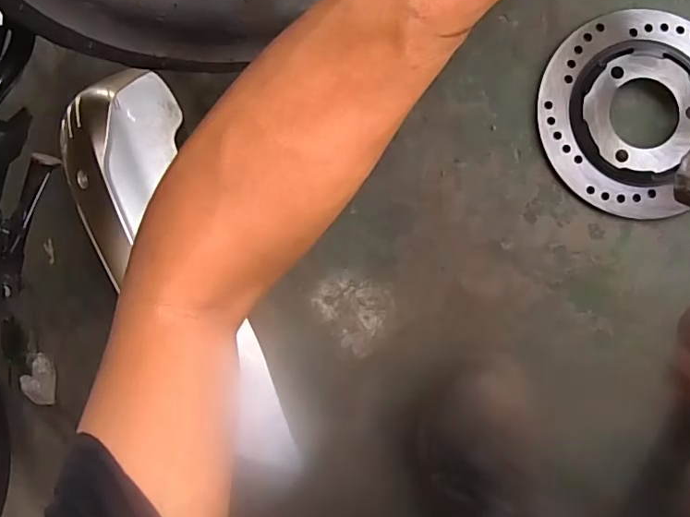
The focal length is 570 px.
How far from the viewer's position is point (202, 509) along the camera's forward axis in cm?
19.2

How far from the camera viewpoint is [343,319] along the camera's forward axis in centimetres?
57.9

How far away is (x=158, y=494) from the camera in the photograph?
0.611 feet

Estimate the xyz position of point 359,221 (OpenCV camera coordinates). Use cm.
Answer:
(1.4, -3.5, 54.5)

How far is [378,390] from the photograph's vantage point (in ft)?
1.87

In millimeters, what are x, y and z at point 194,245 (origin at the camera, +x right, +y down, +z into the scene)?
(-63, -5, 232)

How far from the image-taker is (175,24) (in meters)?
0.32

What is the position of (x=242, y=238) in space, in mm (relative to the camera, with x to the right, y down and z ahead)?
(-44, -8, 237)

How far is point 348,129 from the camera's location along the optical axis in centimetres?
22.4

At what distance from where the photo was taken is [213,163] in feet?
0.74

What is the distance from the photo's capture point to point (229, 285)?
0.811ft

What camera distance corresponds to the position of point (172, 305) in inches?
9.21
